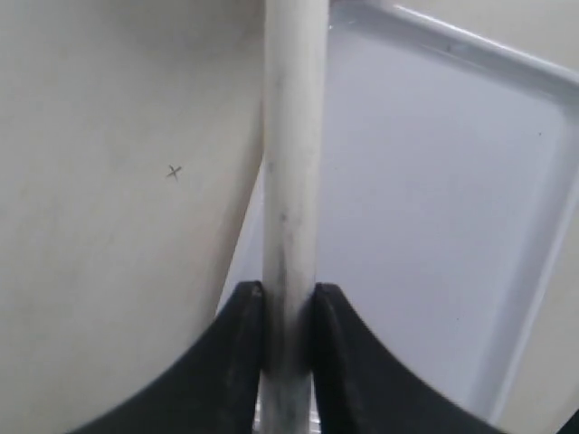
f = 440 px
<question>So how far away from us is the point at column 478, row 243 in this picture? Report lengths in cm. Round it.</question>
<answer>approximately 28 cm</answer>
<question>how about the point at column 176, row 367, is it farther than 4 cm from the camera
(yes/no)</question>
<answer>yes</answer>
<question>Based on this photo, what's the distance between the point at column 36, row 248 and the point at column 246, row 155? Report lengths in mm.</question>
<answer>approximately 124 mm</answer>
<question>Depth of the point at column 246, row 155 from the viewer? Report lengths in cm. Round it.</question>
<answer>approximately 25 cm</answer>
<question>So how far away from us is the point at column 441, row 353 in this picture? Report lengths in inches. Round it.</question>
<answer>approximately 11 in</answer>
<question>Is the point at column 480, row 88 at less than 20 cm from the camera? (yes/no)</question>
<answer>no</answer>
